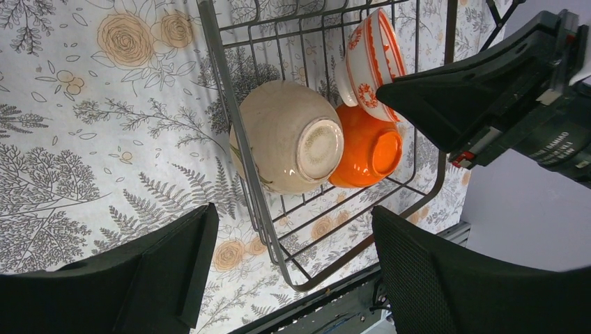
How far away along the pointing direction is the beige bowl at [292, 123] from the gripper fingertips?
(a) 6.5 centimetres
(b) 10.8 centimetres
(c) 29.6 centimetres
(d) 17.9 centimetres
b
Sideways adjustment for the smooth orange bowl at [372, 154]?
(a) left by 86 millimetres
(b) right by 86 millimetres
b
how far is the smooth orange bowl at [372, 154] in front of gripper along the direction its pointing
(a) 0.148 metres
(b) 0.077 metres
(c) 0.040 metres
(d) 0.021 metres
a
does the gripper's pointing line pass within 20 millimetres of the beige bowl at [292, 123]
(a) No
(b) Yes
a
